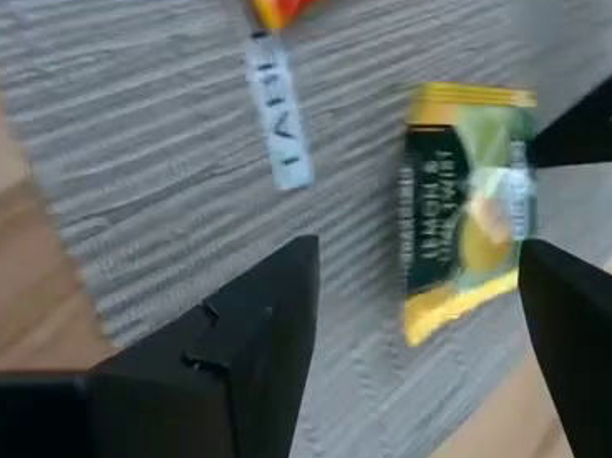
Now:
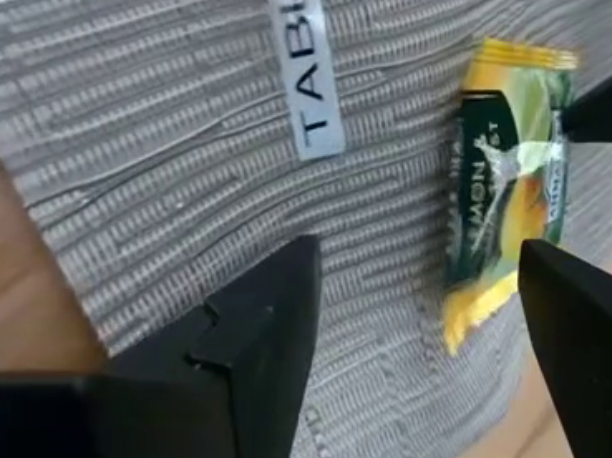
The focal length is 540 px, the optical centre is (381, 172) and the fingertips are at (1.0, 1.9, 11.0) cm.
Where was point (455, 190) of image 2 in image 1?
[407, 207]
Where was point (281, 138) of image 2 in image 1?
[267, 173]
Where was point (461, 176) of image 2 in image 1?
[414, 196]
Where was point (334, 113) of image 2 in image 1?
[303, 150]
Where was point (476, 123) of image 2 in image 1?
[426, 152]
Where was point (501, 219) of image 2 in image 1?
[460, 233]
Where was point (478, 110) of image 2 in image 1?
[427, 140]
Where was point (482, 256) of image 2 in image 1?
[443, 265]
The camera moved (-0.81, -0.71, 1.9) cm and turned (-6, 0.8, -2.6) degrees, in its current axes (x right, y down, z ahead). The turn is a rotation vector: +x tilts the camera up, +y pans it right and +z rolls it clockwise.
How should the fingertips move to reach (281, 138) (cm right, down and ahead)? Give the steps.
Same point in image 1: (267, 173)
Lens distortion: small
With the camera's turn undone = (267, 173) rotated by (6, -0.8, 2.6) degrees = (260, 111)
Shift in y = 111 - 138 = -27 px
Pixels from centre = 111 - 172 = -61 px
Depth = (focal length * move down - pixels from centre * move ahead) / shift = (540 * (-0.71) - (-61) * 1.9) / (-27) = (-383.4 - (-115.9)) / (-27) = -267.5 / (-27) = 9.9 cm
Right of the camera = (x - centre x) * depth / focal length = (281 - 381) * 9.9 / 540 = -1.8 cm
Down from the camera = (y - centre y) * depth / focal length = (138 - 172) * 9.9 / 540 = -0.6 cm
From the fingertips = (right, down, depth) - fingertips = (-1.8, -0.6, 9.9) - (1.0, 1.9, 11.0) = (-2.8, -2.5, -1.1) cm
Between the fingers? no
